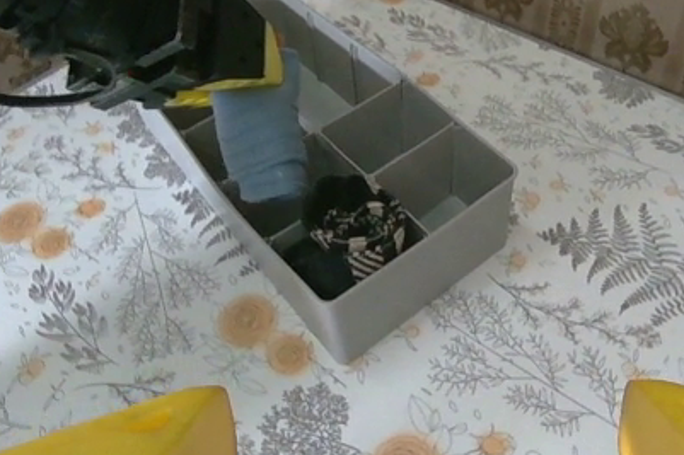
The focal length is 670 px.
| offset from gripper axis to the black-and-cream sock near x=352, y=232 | 0.039 metres left, 0.131 metres down |
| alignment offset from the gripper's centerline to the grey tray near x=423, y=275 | 0.004 metres right, 0.173 metres down |
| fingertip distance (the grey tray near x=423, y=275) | 0.334 metres |
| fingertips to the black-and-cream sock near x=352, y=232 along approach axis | 0.268 metres |
